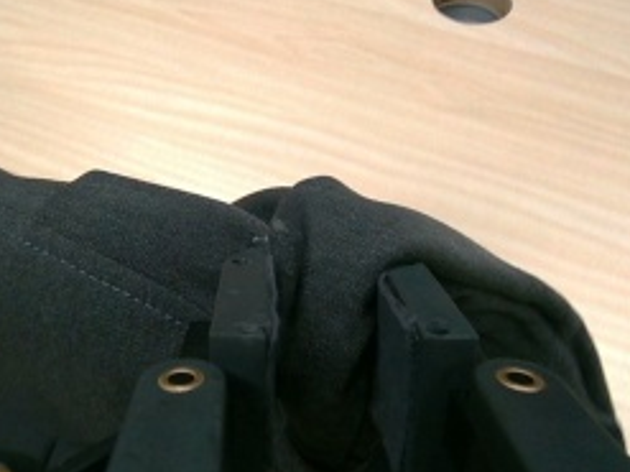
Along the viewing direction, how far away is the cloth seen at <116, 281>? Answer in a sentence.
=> The depth of the cloth seen at <116, 281> is 13.1 centimetres.
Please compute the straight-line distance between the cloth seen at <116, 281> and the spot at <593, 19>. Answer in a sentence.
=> Going straight from the cloth seen at <116, 281> to the spot at <593, 19> covers 34.5 centimetres.
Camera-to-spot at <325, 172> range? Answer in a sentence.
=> The estimated depth of the spot at <325, 172> from the camera is 28.5 centimetres.
